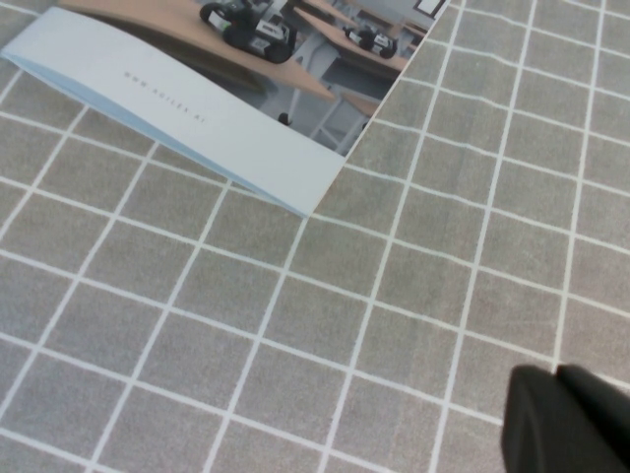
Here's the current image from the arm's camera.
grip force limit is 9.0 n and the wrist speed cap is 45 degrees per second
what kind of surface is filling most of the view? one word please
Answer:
tile
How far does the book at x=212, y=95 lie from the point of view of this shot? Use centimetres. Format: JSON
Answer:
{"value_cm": 35.7}
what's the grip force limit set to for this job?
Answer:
the grip force limit is 9.0 n.
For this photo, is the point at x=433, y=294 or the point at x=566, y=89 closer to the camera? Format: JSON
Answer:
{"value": "point at x=433, y=294"}
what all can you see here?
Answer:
a printed brochure, grey tiles, a dark gripper tip
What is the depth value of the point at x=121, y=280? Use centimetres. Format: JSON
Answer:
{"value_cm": 30.5}
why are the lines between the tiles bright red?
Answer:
they aren't red, the lines between the tiles are white.
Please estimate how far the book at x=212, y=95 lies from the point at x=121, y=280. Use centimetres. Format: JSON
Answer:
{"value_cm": 12.7}
